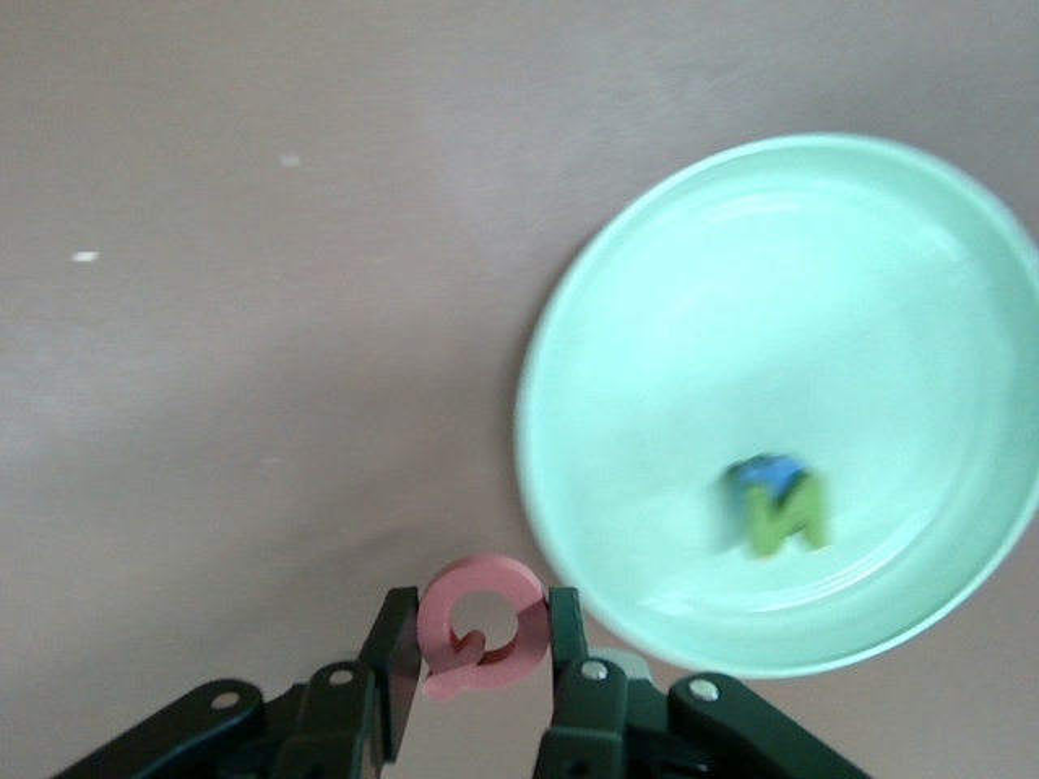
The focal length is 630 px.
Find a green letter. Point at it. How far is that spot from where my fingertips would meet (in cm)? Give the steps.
Where the fingertips would meet: pixel (481, 620), depth ≈ 16.4 cm
Green letter: pixel (788, 507), depth ≈ 22.8 cm
Forward = object depth - fingertip depth = 22.8 - 16.4 = 6.4 cm
Right of the fingertips ≈ 10.7 cm
Down from the fingertips ≈ -1.8 cm
Distance = sqrt(forward^2 + right^2 + down^2) = sqrt(6.4^2 + 10.7^2 + (-1.8)^2) = 12.6 cm
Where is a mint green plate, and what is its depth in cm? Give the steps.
Location: (681, 292)
Edge pixels: (776, 138), (776, 677)
Apparent size = 677 - 138 = 539 px
Real size ≈ 19.9 cm
Distance from the camera = focal length * real size / apparent size = 630 * 19.9 / 539 = 23.3 cm
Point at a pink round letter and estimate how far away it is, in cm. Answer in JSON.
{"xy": [482, 575], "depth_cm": 14.9}
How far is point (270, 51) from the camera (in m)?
0.213
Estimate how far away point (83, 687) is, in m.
0.253
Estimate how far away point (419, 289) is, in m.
0.231
